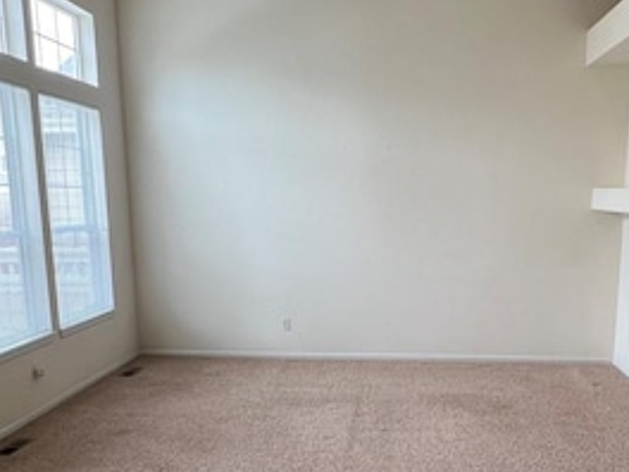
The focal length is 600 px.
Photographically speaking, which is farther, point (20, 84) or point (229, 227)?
point (229, 227)

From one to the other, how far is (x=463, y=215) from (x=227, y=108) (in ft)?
6.92

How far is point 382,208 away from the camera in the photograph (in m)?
4.94

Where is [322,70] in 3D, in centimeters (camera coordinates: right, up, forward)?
(10, 128, 498)

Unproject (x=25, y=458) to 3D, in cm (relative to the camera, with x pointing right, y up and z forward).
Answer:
(-154, -122, 326)

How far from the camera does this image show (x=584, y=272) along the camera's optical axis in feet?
15.4

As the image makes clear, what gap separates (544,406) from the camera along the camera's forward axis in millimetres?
3786

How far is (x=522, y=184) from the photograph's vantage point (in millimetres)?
4757

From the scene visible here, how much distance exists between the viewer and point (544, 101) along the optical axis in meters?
4.71

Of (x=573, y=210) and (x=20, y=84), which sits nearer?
(x=20, y=84)

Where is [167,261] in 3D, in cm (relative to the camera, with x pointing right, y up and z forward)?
(-123, -26, 529)

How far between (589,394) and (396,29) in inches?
123

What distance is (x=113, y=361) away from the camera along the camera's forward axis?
16.1ft

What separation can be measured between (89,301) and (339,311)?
1.98 m

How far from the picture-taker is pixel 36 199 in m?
4.07

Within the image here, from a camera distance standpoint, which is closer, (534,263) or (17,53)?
(17,53)

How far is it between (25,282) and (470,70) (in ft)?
11.7

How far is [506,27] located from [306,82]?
161 centimetres

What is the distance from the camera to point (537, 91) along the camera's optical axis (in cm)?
472

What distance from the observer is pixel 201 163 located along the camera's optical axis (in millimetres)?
5180

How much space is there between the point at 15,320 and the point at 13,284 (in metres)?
0.23
